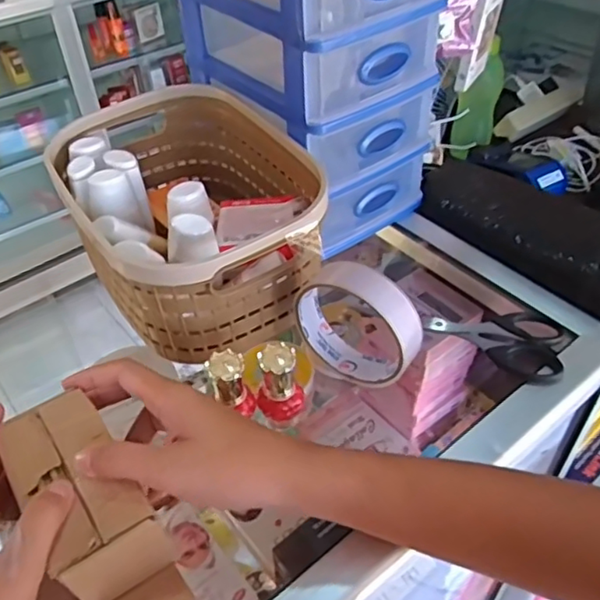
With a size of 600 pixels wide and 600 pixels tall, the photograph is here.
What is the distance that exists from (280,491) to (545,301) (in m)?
0.275

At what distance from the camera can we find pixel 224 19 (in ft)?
1.529

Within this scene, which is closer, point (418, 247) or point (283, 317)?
point (283, 317)

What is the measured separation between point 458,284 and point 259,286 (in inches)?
7.76

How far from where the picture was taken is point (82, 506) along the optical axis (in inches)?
12.00

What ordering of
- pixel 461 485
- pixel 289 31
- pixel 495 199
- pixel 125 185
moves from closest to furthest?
1. pixel 461 485
2. pixel 289 31
3. pixel 125 185
4. pixel 495 199

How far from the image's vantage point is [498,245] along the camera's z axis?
0.504 metres

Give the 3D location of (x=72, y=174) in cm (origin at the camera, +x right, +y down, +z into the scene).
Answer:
(-16.4, -9.0, 43.9)

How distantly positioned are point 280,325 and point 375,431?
0.711ft

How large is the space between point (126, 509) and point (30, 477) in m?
0.057

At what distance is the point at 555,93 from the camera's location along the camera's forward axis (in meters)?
1.147

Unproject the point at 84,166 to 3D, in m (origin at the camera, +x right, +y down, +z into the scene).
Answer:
(-0.159, -0.099, 0.449)

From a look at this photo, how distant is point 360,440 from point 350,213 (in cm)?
23.0

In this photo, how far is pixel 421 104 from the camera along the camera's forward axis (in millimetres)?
497

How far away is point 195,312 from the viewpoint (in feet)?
1.270

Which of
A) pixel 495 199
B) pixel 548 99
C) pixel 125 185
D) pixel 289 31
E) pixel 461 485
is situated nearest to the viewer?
pixel 461 485

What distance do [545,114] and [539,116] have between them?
0.019 meters

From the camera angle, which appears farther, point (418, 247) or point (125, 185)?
point (418, 247)

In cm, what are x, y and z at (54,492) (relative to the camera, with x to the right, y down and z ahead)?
(-12.2, 9.6, 30.2)

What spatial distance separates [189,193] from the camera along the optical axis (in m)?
0.421

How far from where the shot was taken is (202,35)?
491 mm

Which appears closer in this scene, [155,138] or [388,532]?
[388,532]

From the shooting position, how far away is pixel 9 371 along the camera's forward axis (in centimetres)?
173.8
